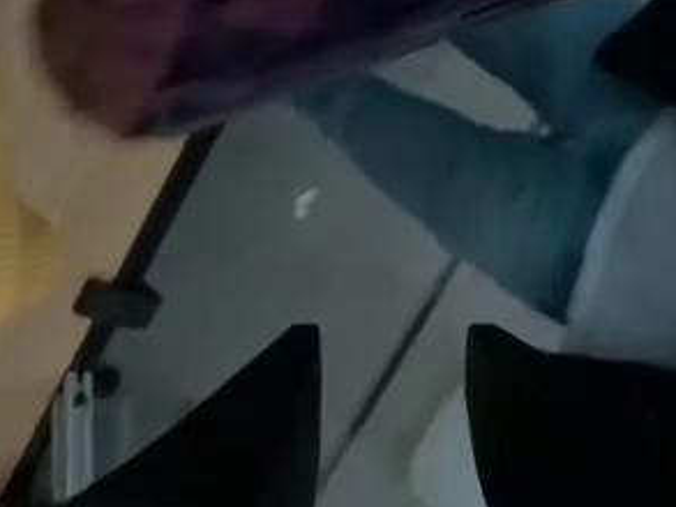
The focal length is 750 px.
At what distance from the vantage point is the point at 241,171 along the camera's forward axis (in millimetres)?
1663

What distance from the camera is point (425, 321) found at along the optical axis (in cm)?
238.6

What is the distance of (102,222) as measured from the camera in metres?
0.467

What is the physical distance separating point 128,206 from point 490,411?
411mm

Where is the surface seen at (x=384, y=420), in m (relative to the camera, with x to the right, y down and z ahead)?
(0.154, 0.556, 2.509)

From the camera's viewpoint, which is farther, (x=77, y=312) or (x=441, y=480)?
(x=441, y=480)

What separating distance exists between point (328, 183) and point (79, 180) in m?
1.441

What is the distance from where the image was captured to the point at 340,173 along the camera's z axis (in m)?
1.884

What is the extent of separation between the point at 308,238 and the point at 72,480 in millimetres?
1449

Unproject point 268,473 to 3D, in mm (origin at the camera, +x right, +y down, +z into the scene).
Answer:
(-6, 20, 67)

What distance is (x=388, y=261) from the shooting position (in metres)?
2.189

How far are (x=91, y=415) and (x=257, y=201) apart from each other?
1245 mm

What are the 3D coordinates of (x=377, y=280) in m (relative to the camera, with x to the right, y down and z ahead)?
(0.115, 0.076, 2.197)

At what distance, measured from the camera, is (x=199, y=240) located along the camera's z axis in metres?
1.684

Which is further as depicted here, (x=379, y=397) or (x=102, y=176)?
(x=379, y=397)

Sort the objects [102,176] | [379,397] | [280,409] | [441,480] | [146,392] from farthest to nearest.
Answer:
[441,480] → [379,397] → [146,392] → [102,176] → [280,409]

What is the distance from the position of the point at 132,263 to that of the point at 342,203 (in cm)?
145.8

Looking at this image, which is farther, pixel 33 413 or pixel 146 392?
pixel 146 392

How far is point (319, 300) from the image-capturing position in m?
2.076

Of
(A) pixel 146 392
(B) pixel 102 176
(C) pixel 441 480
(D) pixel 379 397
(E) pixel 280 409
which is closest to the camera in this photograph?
(E) pixel 280 409

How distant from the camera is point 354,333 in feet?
7.383

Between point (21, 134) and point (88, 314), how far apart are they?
136mm

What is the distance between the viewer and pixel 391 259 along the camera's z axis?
86.24 inches
